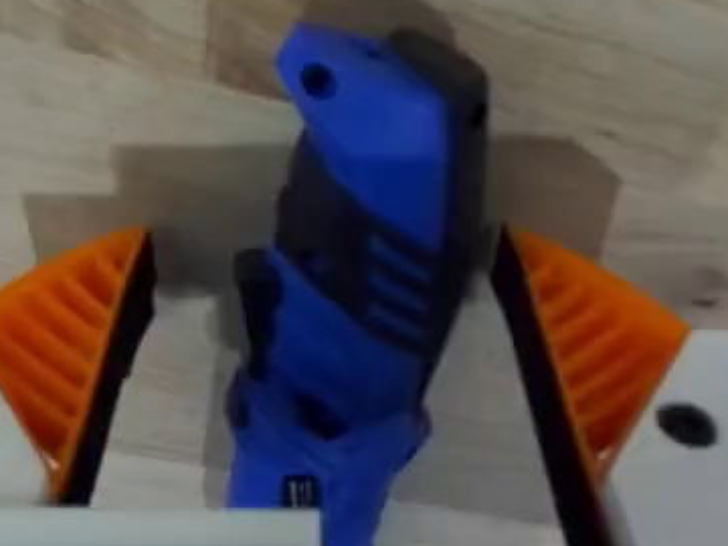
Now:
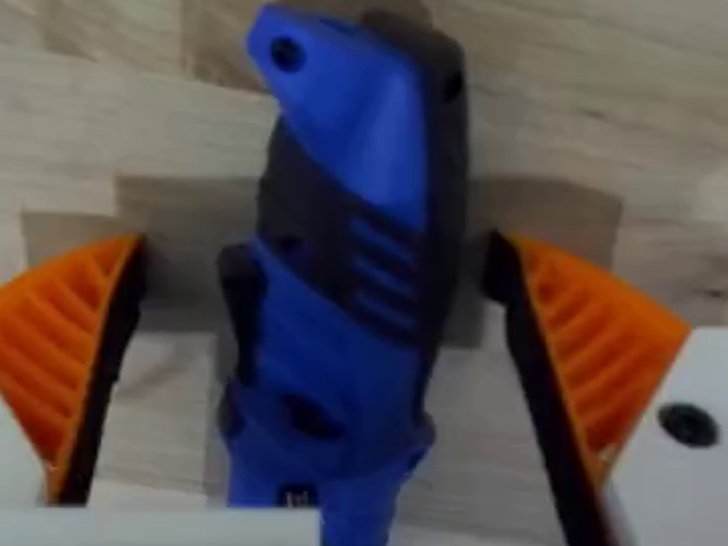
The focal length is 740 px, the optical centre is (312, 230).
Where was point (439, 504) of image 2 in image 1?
[428, 483]
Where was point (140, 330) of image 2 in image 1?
[153, 322]
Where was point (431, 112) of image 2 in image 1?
[455, 140]
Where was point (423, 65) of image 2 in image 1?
[451, 99]
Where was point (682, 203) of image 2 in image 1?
[682, 220]
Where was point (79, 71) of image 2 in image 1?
[100, 70]
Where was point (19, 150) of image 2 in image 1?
[36, 144]
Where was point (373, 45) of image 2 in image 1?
[402, 73]
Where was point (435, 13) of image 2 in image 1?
[460, 31]
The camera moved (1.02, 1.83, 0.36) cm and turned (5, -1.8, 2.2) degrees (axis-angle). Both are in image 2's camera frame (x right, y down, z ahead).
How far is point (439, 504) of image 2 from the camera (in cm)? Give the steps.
Same point in image 1: (428, 483)
Lens distortion: small
Without the rotation = (428, 483) rotated by (-5, 1.8, -2.2) degrees = (468, 554)
Shift in y = 554 - 504 = 50 px
Pixels from centre = 554 - 230 = 324 px
Depth = (focal length · move down - pixels from centre · move ahead) / shift = (740 · 1.83 - 324 · 0.36) / 50 = (1354.2 - 116.64) / 50 = 1237.56 / 50 = 24.8 cm
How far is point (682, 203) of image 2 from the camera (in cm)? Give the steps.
Same point in image 1: (682, 220)
Lens distortion: small
Without the rotation = (682, 220) rotated by (-5, 1.8, -2.2) degrees = (713, 270)
Shift in y = 270 - 203 = 67 px
Pixels from centre = 270 - 230 = 40 px
Depth = (focal length · move down - pixels from centre · move ahead) / shift = (740 · 1.83 - 40 · 0.36) / 67 = (1354.2 - 14.4) / 67 = 1339.8 / 67 = 20.0 cm
